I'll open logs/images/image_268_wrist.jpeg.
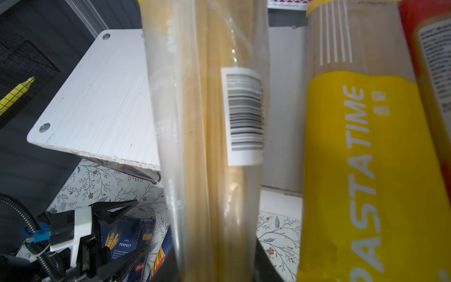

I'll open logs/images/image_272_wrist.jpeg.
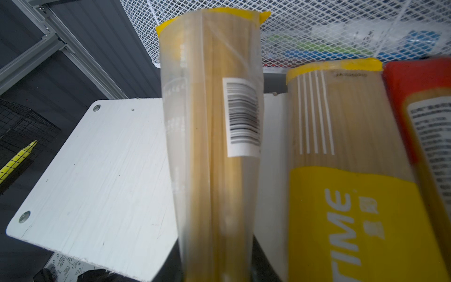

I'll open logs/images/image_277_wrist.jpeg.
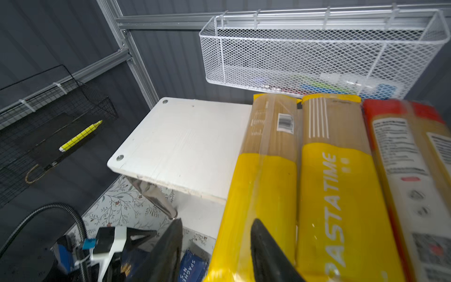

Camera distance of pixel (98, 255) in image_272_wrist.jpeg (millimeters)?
Around 150 mm

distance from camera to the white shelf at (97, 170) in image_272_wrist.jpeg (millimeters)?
Around 202 mm

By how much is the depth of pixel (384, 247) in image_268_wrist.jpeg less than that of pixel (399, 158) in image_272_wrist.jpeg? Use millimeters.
30 mm

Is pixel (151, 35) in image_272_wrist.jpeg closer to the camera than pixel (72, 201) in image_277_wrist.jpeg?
Yes

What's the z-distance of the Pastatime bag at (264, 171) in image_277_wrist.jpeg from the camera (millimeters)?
Around 198 mm

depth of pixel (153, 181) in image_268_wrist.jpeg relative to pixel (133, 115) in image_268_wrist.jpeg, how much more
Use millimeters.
Around 245 mm

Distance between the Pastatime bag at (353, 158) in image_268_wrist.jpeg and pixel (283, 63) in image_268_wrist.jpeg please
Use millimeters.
Around 125 mm

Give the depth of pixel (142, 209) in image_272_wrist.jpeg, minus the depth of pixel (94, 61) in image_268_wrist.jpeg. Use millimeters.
-76 mm

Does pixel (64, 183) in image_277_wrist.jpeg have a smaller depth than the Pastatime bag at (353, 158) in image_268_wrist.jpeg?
No

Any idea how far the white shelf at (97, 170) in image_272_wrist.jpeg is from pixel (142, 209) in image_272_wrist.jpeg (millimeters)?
Around 91 mm

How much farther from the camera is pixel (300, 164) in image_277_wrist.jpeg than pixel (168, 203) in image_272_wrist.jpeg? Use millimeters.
58 mm

